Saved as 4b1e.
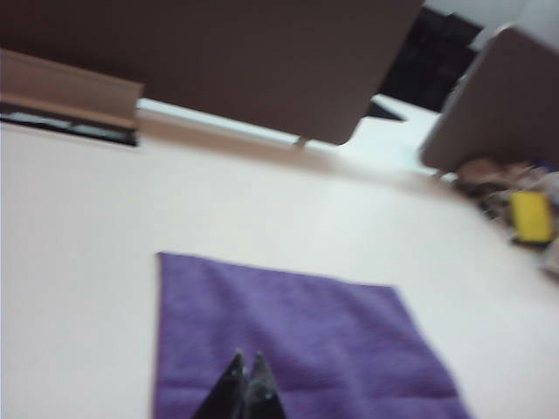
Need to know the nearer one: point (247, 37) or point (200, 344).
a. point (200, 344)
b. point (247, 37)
a. point (200, 344)

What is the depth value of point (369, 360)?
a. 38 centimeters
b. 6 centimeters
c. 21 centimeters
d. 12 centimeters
a. 38 centimeters

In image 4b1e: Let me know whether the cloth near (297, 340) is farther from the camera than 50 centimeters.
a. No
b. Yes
a. No

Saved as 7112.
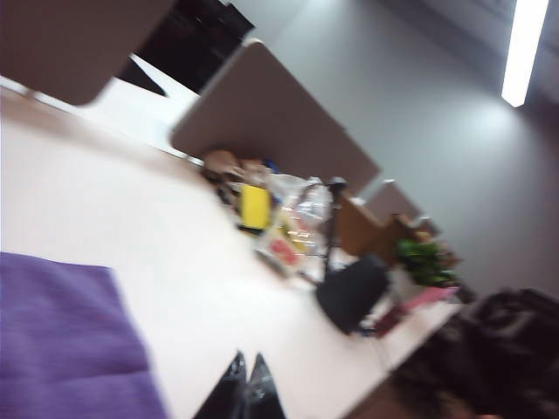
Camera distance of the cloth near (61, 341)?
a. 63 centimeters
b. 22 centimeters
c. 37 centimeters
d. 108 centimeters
c. 37 centimeters

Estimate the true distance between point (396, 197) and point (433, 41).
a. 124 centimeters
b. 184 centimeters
b. 184 centimeters

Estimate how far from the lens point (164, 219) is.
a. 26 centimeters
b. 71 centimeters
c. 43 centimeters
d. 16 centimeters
b. 71 centimeters

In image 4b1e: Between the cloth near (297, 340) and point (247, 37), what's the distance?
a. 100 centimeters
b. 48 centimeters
b. 48 centimeters

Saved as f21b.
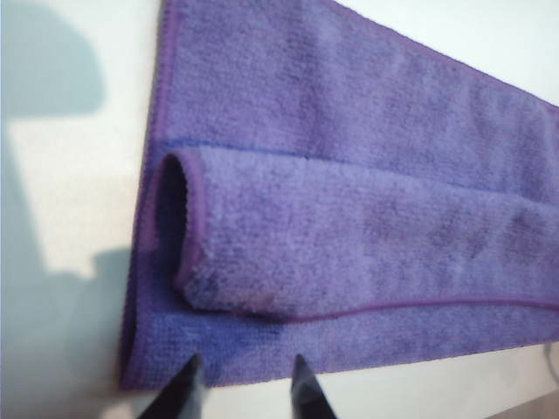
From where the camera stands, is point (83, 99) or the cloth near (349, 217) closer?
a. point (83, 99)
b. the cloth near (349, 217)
a. point (83, 99)

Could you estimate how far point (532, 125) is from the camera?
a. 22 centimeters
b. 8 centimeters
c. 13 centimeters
a. 22 centimeters

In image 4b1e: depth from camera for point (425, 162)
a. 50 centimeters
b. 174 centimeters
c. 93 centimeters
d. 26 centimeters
c. 93 centimeters

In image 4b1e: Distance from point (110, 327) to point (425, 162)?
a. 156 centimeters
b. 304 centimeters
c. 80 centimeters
c. 80 centimeters

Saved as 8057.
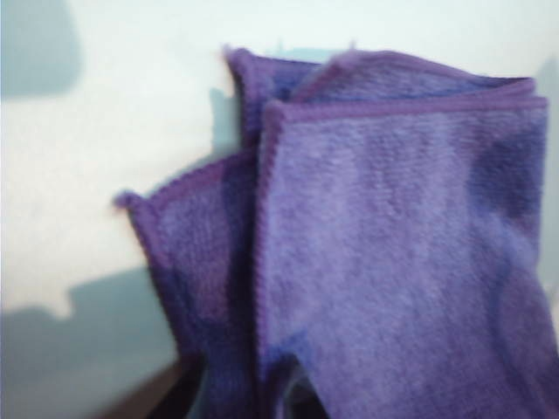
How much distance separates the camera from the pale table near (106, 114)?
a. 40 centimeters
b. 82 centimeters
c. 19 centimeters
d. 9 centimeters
d. 9 centimeters

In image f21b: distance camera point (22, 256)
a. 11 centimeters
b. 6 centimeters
a. 11 centimeters

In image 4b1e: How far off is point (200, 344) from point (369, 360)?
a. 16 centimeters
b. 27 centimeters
a. 16 centimeters

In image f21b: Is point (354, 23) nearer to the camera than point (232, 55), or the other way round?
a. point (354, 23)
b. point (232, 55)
b. point (232, 55)

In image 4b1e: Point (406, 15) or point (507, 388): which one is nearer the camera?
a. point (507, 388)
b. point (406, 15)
a. point (507, 388)

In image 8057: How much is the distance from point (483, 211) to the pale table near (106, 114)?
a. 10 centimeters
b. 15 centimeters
b. 15 centimeters

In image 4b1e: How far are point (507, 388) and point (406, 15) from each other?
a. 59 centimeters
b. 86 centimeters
a. 59 centimeters

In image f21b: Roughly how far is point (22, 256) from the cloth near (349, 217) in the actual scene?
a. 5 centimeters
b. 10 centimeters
b. 10 centimeters

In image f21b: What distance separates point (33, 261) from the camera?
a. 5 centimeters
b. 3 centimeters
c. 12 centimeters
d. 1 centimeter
c. 12 centimeters

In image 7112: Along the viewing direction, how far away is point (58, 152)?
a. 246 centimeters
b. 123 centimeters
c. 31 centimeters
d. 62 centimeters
d. 62 centimeters

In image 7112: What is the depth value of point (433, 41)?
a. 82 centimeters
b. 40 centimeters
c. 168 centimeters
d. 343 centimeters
d. 343 centimeters

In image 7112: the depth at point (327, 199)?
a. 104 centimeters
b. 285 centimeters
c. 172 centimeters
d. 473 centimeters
a. 104 centimeters

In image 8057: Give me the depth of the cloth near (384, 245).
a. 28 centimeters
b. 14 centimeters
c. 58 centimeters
b. 14 centimeters

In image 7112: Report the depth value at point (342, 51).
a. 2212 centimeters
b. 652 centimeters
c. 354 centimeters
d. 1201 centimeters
c. 354 centimeters

